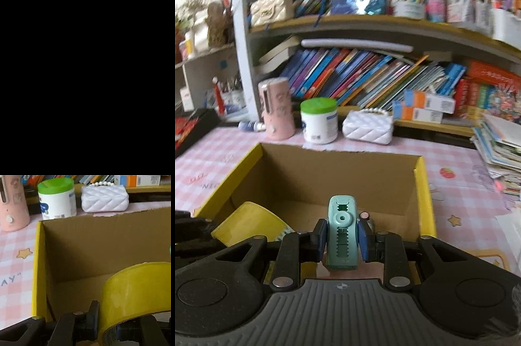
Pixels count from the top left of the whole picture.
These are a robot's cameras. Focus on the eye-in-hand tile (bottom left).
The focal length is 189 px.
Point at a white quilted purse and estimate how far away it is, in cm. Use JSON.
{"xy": [104, 198], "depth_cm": 46.9}
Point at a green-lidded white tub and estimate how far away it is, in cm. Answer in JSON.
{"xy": [57, 199], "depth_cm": 41.4}
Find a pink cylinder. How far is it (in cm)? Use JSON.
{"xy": [9, 196], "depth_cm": 38.5}
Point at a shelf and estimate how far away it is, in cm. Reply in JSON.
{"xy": [149, 188], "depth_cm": 57.7}
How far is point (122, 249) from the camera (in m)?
0.30
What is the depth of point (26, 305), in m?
0.27
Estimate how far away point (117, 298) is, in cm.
11.6
